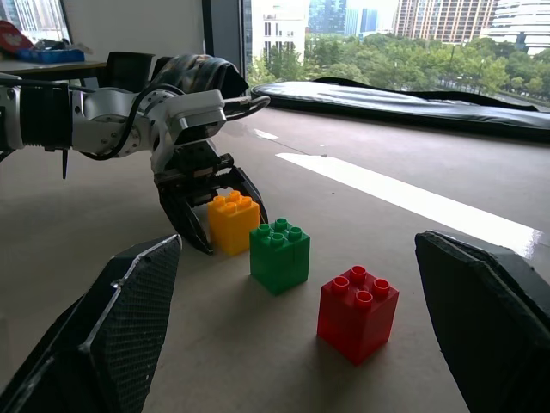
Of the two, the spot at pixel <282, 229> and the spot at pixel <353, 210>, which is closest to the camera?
spot at pixel <282, 229>
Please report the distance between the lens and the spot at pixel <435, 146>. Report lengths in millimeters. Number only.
513
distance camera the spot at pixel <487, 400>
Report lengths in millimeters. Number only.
67
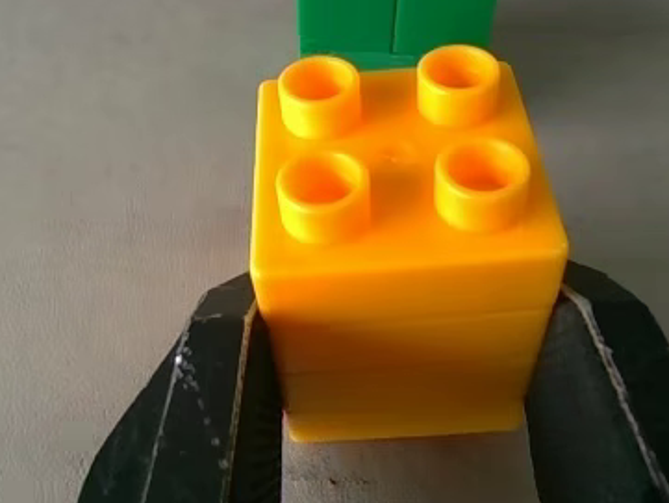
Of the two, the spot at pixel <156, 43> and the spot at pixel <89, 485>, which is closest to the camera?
spot at pixel <89, 485>
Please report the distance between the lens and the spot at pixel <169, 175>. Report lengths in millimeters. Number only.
131
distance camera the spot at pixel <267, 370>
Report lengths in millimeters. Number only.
84
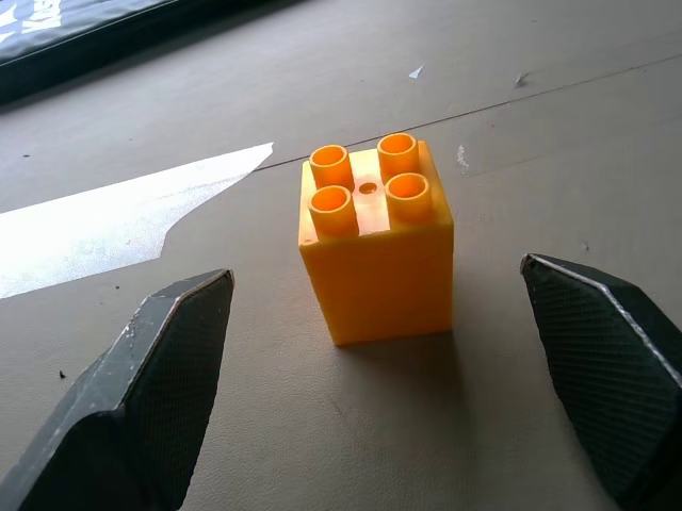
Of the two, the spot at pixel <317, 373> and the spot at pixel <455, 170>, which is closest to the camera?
spot at pixel <317, 373>
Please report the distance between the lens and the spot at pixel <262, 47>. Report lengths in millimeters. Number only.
299
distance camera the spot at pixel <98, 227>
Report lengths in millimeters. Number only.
179
